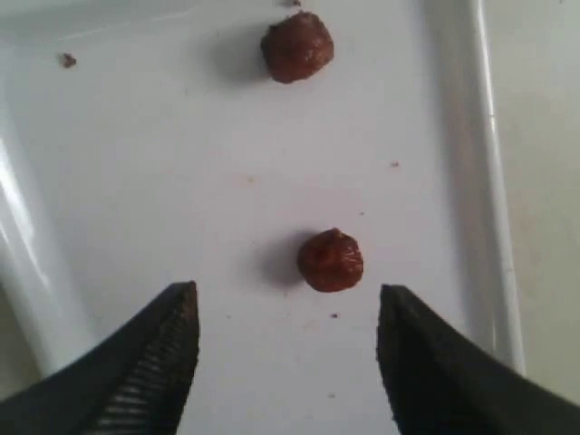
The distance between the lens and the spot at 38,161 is 0.159 metres.
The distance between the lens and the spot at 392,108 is 0.182 metres.
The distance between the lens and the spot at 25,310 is 0.165 metres.
